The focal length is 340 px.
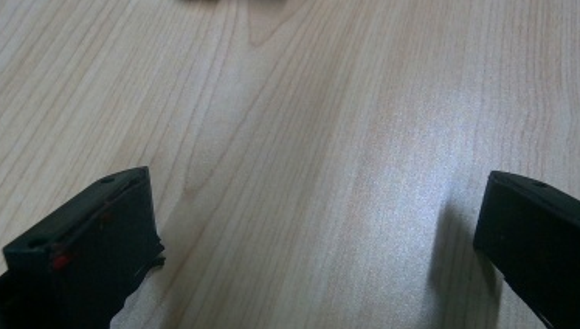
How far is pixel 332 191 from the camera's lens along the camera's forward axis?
103 mm

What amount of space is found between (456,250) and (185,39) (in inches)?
4.55

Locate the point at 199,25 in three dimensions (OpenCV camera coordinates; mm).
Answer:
(-34, -53, 127)

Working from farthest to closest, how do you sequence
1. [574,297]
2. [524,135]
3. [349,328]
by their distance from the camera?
[524,135], [349,328], [574,297]

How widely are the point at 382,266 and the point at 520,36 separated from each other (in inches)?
3.98

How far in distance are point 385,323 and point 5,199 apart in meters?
0.118

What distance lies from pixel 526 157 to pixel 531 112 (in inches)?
0.69

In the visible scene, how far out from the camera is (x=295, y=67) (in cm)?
12.0

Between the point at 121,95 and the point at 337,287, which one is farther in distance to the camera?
the point at 121,95

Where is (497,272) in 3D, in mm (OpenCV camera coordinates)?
(58, 30, 94)

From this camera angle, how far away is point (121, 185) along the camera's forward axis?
0.069 metres

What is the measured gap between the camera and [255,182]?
0.104 m

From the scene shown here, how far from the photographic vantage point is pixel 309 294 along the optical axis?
9.2 centimetres

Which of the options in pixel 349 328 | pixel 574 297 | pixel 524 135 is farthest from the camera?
pixel 524 135

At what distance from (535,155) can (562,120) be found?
18mm

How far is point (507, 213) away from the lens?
0.077m

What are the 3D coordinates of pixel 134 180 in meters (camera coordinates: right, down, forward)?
(-0.034, 0.004, 0.072)

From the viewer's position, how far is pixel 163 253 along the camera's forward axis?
0.095 metres

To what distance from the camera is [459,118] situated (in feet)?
0.369

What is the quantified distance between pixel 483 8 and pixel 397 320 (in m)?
0.119

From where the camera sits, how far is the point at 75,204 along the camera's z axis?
64 mm

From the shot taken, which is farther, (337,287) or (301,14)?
(301,14)
